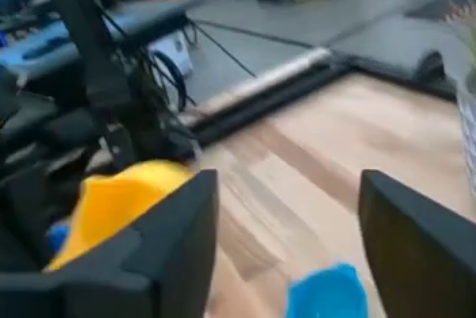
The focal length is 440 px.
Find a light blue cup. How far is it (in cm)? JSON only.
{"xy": [326, 314], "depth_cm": 34.6}
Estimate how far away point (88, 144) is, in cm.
33.4
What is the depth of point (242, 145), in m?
0.662
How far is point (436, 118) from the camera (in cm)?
57.1
